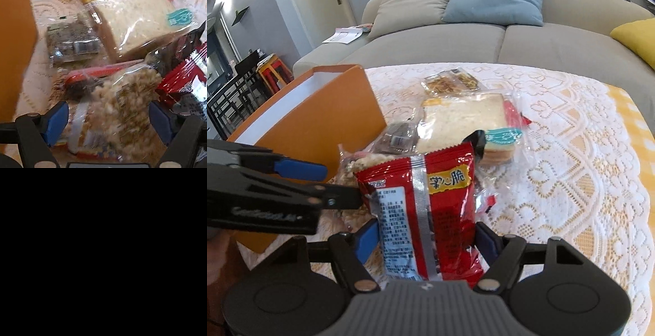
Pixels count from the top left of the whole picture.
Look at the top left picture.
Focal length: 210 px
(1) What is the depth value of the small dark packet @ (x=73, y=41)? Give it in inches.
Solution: 9.1
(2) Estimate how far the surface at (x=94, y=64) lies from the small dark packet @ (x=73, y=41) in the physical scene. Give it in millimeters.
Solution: 35
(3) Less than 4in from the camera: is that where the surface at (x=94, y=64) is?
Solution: no
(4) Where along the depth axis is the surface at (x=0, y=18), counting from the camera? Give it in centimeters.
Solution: 15.4
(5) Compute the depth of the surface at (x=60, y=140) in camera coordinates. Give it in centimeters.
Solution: 17.5
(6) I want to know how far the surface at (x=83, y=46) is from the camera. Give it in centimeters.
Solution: 23.2
